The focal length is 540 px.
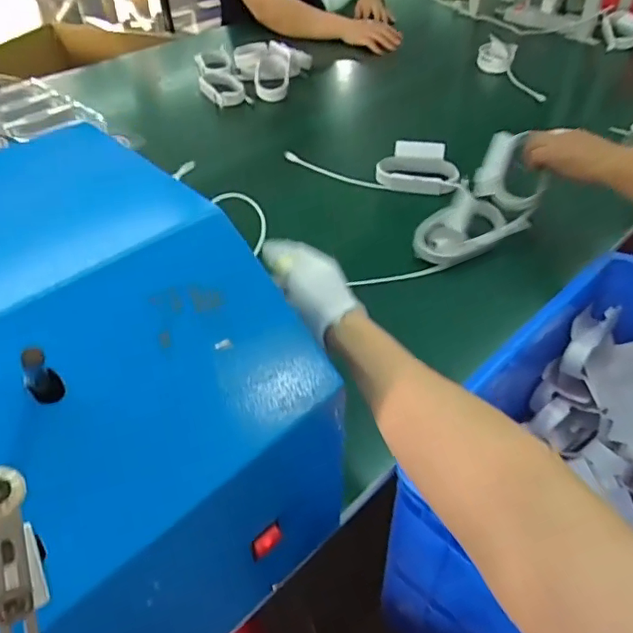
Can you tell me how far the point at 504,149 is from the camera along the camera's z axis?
2.726 feet

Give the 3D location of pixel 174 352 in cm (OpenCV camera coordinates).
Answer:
(-8.2, 2.1, 31.1)

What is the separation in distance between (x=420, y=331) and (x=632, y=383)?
285mm

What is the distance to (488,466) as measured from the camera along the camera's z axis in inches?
14.39

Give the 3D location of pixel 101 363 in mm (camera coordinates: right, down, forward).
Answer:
(-116, 25, 293)

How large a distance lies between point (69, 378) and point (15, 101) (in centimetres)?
106.3

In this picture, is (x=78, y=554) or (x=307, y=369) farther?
(x=307, y=369)

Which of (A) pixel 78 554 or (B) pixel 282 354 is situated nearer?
(A) pixel 78 554

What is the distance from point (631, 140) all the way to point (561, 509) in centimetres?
91.8

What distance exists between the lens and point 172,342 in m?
0.312

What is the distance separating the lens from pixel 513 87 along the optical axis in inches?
48.53

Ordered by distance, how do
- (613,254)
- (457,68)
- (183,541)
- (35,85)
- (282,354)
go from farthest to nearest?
(457,68)
(35,85)
(613,254)
(282,354)
(183,541)

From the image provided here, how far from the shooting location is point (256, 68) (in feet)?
3.924

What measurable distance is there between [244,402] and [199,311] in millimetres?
60

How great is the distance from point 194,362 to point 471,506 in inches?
8.12

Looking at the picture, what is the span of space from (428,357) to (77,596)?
0.529 meters

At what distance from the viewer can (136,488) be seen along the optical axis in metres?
0.288

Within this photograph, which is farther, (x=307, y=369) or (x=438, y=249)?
(x=438, y=249)

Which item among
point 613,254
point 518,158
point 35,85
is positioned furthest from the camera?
point 35,85

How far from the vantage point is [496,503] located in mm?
351

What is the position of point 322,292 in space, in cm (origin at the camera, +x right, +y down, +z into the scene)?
(0.5, -2.1, 48.6)

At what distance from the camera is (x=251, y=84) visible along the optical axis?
45.13 inches

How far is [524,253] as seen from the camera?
78.0 centimetres
